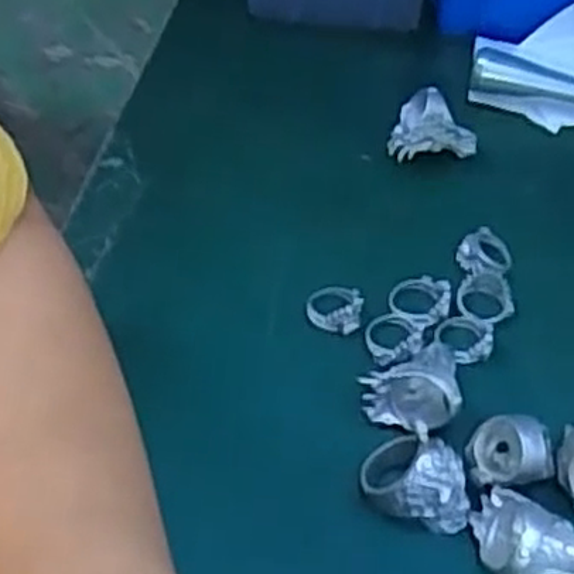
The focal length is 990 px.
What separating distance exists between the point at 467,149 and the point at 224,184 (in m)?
0.11

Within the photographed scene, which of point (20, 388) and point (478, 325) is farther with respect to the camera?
point (478, 325)

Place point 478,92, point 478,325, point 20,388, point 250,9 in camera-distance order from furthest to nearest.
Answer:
point 250,9 → point 478,92 → point 478,325 → point 20,388

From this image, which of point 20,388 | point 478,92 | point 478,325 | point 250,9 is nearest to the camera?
point 20,388

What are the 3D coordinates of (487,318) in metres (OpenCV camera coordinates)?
(0.078, 0.012, 0.377)

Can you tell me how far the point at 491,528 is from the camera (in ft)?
1.01

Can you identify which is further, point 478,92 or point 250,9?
point 250,9

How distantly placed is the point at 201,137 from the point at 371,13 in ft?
0.41

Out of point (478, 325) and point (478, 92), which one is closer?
point (478, 325)

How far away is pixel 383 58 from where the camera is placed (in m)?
0.51

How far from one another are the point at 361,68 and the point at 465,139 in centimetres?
9.3

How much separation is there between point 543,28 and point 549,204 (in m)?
0.10

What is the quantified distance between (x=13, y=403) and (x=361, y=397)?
13.3cm

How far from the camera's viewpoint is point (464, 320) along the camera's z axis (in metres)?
0.38

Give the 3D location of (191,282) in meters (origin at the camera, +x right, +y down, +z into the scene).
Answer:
(-0.037, -0.002, 0.388)

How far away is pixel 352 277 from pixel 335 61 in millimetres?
164

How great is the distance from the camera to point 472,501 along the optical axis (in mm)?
316

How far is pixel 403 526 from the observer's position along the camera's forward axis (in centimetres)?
31.9

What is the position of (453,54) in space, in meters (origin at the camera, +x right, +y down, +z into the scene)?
(0.083, -0.115, 0.487)

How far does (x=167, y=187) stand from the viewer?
0.43 m

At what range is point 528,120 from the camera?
46.8cm

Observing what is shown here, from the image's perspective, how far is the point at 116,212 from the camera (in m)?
0.42

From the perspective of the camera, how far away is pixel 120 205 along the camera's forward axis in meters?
0.42
